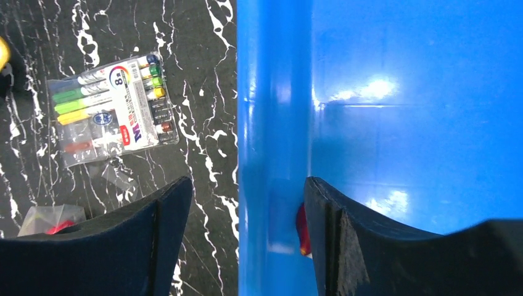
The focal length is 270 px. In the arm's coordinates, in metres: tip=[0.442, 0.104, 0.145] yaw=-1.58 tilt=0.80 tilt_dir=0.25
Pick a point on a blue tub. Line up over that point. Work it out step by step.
Blue tub: pixel (380, 92)
Where the gripper would land: (250, 179)
Gap right in the image ≈ 0.090 m
Gap up in the image ≈ 0.060 m
Image right, in the arm's axes = (cos(yaw), sin(yaw)) = (cos(-1.58), sin(-1.58)) = (-0.009, -1.000)
Image up, in the arm's axes = (-sin(yaw), cos(yaw)) = (1.000, -0.009)
Move = gap right * image right + gap up * image up = 0.090 * (-0.009, -1.000) + 0.060 * (1.000, -0.009) = (0.059, -0.091) m
Goal = tip + move = (0.442, 0.104) + (0.059, -0.091) = (0.501, 0.013) m
Length of the move = sqrt(0.059^2 + (-0.091)^2) = 0.108 m
Lined up before moving (within 0.02 m)? 0.108 >= 0.02, so no
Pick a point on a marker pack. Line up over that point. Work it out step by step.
Marker pack: pixel (111, 104)
Where the gripper would land: (250, 179)
Gap right in the image ≈ -0.188 m
Gap up in the image ≈ 0.050 m
Image right, in the arm's axes = (cos(yaw), sin(yaw)) = (cos(-1.58), sin(-1.58)) = (-0.009, -1.000)
Image up, in the arm's axes = (-sin(yaw), cos(yaw)) = (1.000, -0.009)
Move = gap right * image right + gap up * image up = -0.188 * (-0.009, -1.000) + 0.050 * (1.000, -0.009) = (0.052, 0.188) m
Goal = tip + move = (0.442, 0.104) + (0.052, 0.188) = (0.494, 0.292) m
Length of the move = sqrt(0.052^2 + 0.188^2) = 0.195 m
Lined up before moving (within 0.02 m)? 0.195 >= 0.02, so no
